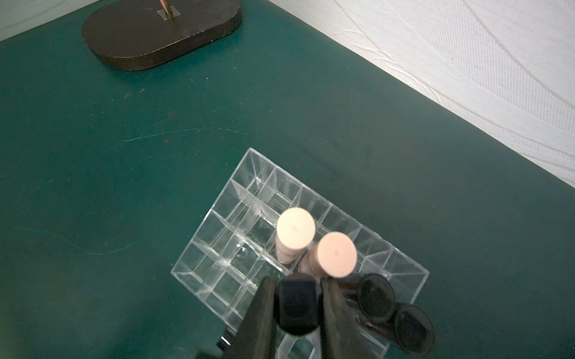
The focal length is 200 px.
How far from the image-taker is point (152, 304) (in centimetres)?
17.1

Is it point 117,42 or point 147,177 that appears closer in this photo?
point 147,177

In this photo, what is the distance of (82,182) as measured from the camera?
0.21 m

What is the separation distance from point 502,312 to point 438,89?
27.0 centimetres

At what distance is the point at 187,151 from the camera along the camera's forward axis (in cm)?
23.5

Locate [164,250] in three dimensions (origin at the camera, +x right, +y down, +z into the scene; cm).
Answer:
(-12.1, 6.6, 18.9)

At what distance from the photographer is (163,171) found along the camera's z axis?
221 mm

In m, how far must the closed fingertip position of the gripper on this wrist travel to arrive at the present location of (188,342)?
0.13

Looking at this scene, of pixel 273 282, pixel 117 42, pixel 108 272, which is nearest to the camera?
pixel 273 282

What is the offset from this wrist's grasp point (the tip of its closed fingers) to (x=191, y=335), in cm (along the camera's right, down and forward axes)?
(-8.4, 7.2, 7.0)

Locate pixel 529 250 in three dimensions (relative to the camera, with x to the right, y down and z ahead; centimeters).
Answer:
(26.8, 8.0, 22.8)

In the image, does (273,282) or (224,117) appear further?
(224,117)

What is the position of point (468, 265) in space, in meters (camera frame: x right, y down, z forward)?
(0.185, 0.089, 0.213)

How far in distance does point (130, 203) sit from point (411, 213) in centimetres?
30.2

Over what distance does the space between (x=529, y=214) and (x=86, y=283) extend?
476 millimetres

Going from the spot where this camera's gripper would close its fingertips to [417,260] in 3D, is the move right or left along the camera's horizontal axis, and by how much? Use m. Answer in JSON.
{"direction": "right", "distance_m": 0.128}

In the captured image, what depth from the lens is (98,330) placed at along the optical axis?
0.526 feet

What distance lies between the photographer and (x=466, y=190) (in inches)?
9.96

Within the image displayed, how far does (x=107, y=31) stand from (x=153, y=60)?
7.3cm

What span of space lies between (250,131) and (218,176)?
0.07m

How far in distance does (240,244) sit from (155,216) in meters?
0.09

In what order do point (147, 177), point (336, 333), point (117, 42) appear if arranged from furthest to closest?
1. point (117, 42)
2. point (147, 177)
3. point (336, 333)

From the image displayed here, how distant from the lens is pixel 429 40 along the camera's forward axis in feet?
0.91

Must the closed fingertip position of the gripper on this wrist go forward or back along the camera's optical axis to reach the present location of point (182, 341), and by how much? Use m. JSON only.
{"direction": "forward", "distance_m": 0.068}

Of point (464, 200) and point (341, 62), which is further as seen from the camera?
point (341, 62)

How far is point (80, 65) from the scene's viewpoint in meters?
0.27

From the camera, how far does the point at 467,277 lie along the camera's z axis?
0.683 ft
